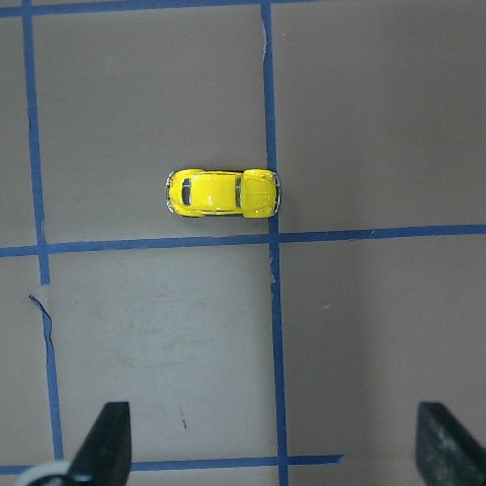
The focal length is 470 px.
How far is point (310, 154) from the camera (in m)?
0.476
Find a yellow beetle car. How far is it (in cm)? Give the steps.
Location: (197, 192)
Edge pixels: (166, 193), (279, 193)
Span in the image = 279 - 166 = 113 px
Real span: about 11.2 cm
Distance = focal length * real span / span in the image = 470 * 11.2 / 113 = 46.6 cm
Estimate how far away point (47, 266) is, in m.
0.490
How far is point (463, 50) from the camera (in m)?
0.464
